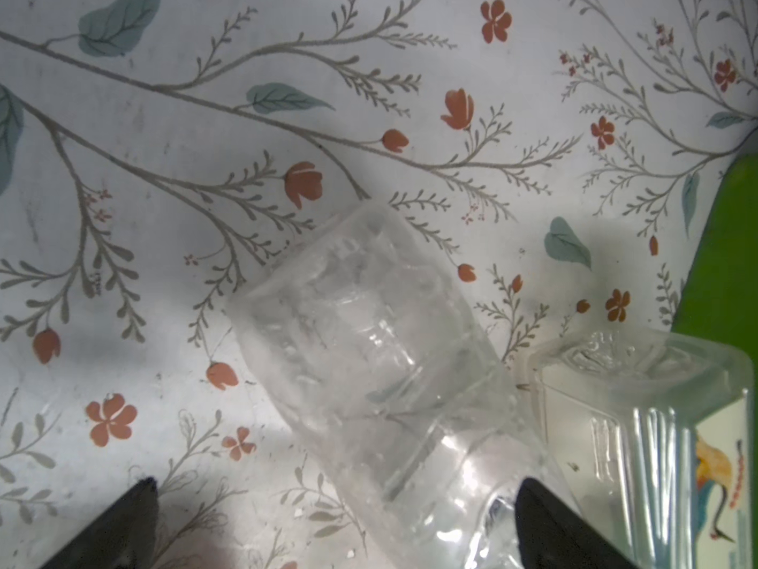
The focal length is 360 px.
**Looking at the image, does the bird label at (715, 493) sit to the right of the end effector? Reply YES or NO.**
YES.

